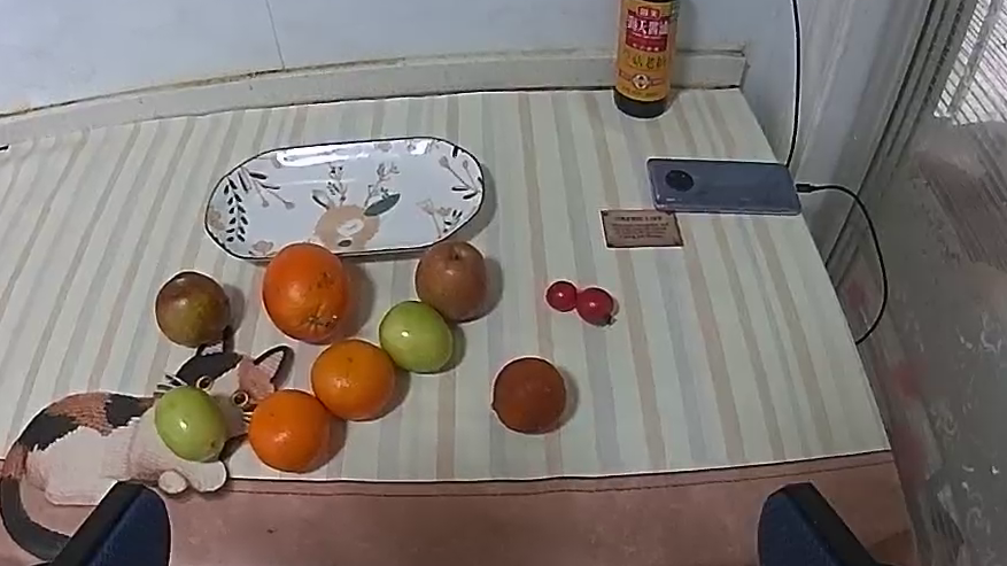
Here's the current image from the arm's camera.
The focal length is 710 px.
In a mirror-image copy of this picture, where would the phone be relative to the green apple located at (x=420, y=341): left or right?
=> left
If this photo were rotated 360 degrees, which side would the phone be on, right or left?
=> right
Viewing this photo on a small screen that starts at the top and scrolls down, which of the phone or the green apple comes into view last?
=> the green apple
A caption banner slides in from one edge of the photo. From which edge, bottom or top, must it come to cover the green apple before the phone?
=> bottom
